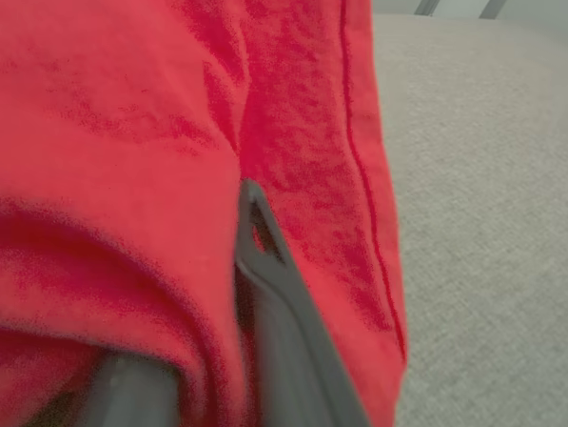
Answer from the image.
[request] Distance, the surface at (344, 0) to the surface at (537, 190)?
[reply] 224 millimetres
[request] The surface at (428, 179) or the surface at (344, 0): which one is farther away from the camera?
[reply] the surface at (428, 179)
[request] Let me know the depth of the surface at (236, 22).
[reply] 107 millimetres
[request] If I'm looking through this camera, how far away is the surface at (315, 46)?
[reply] 112 millimetres
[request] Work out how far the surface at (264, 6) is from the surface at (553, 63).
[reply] 531 millimetres
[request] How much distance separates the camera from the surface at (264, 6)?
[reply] 111 millimetres
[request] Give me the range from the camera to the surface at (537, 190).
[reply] 290 millimetres
